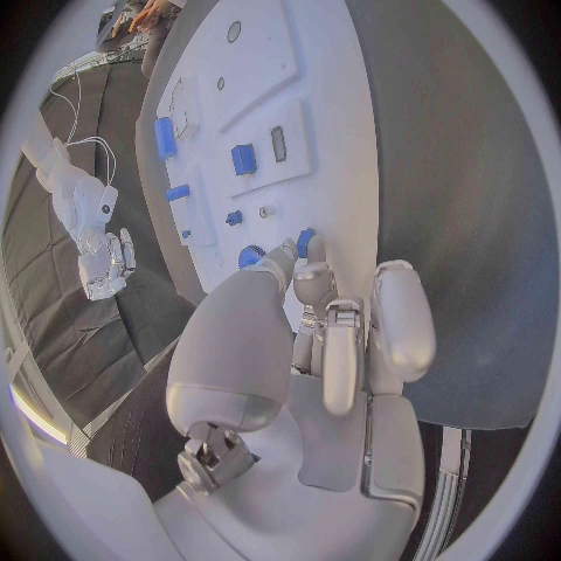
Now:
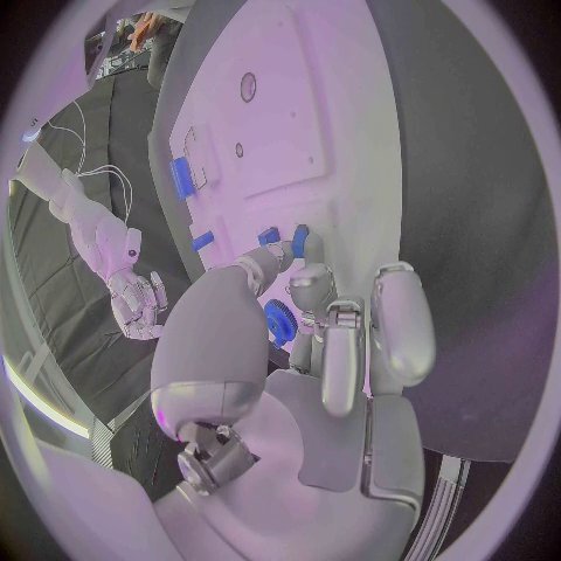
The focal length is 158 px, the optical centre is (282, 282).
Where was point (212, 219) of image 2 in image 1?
[189, 171]
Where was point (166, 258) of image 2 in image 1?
[146, 252]
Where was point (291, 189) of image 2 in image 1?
[266, 105]
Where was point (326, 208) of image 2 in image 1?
[298, 103]
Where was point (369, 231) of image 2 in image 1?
[342, 118]
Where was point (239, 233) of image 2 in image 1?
[214, 176]
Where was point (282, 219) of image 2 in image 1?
[256, 132]
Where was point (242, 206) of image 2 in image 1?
[219, 143]
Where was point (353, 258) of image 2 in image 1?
[329, 153]
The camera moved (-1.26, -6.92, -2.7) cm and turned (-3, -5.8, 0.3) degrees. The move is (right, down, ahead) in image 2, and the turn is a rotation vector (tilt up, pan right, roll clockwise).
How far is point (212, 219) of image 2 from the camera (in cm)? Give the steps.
Same point in image 1: (189, 171)
Lens distortion: too large to triangulate
Depth by eye ≈ 23.3 cm
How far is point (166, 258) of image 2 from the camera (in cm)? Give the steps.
Same point in image 1: (146, 252)
Lens distortion: too large to triangulate
Depth by eye ≈ 94.8 cm
